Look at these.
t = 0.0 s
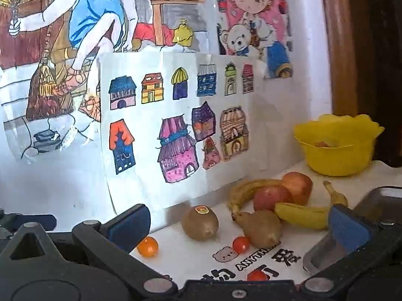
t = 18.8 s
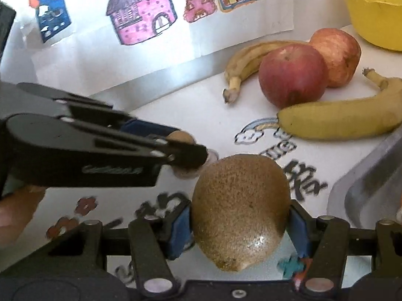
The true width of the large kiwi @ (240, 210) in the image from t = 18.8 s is 4.4 cm.
